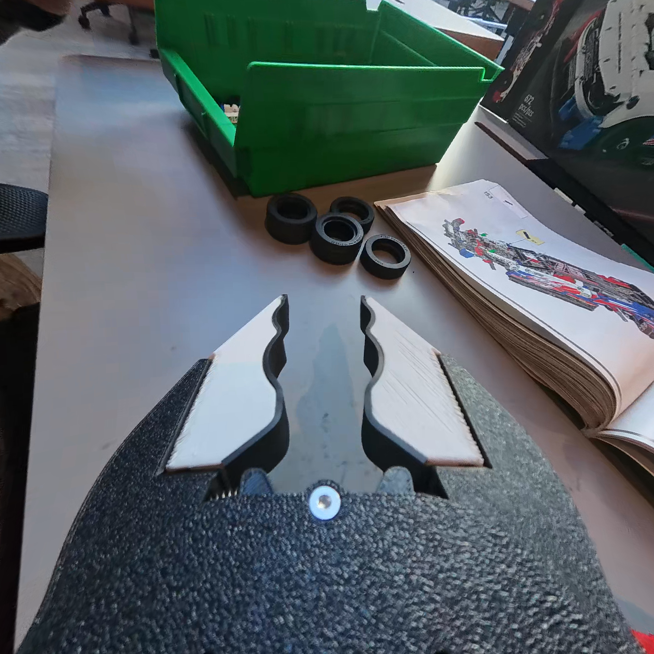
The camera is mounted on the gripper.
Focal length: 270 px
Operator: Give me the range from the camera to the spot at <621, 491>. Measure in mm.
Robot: Maybe 178 millimeters.
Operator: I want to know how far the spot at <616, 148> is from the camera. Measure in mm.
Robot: It's about 377 millimeters away.
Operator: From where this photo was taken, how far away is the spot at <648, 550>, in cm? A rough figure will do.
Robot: Maybe 16 centimeters.
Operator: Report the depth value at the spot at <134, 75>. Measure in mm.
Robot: 347 millimeters from the camera.
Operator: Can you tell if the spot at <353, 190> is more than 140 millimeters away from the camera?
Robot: yes
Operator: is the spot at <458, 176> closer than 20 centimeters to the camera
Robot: no
